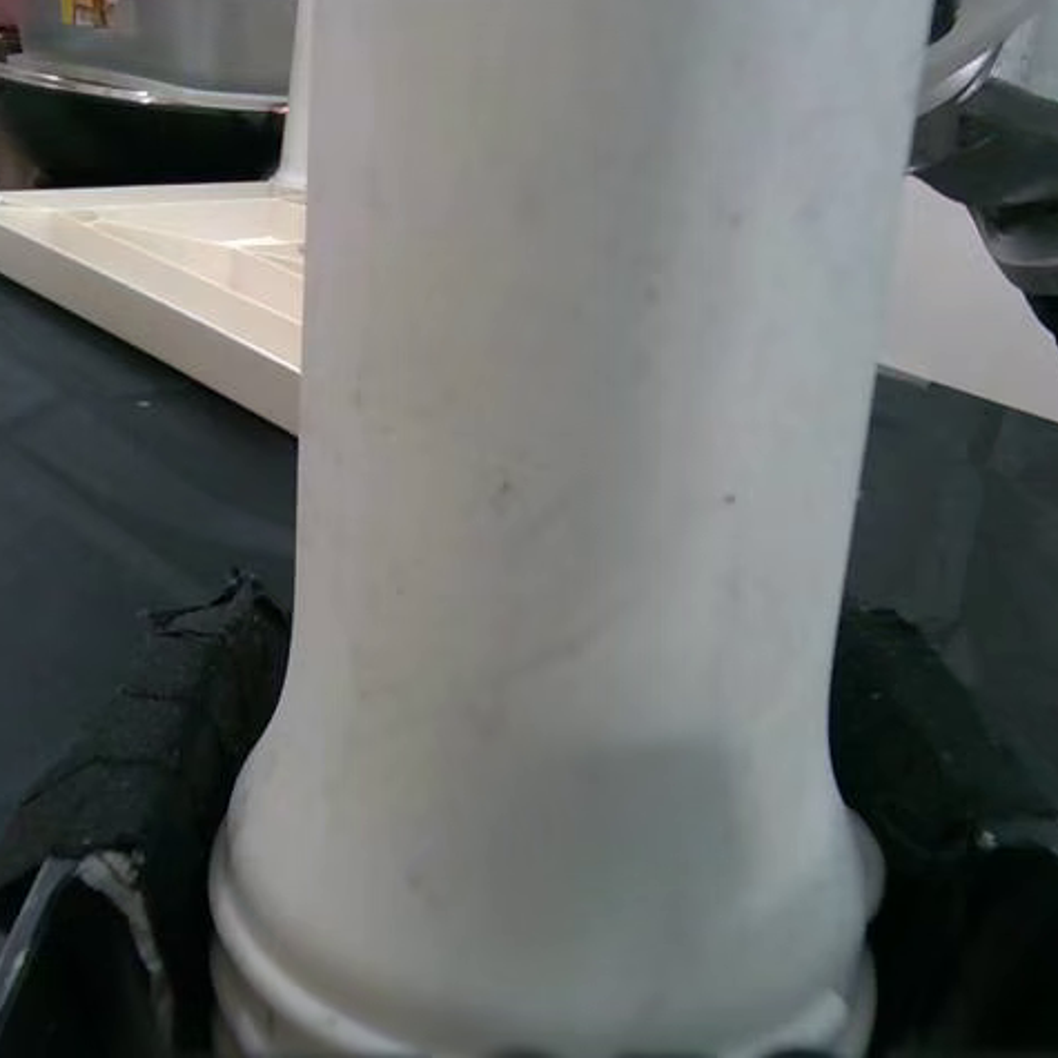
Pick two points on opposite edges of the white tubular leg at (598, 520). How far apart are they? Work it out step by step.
Actual size ≈ 3.7 cm
Edges: (300, 503), (847, 535)
Size in pixels = √((847 - 300)² + (535 - 503)²) = 548 px
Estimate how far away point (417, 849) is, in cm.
5.7
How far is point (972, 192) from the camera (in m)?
0.223
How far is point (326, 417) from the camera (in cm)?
6.0
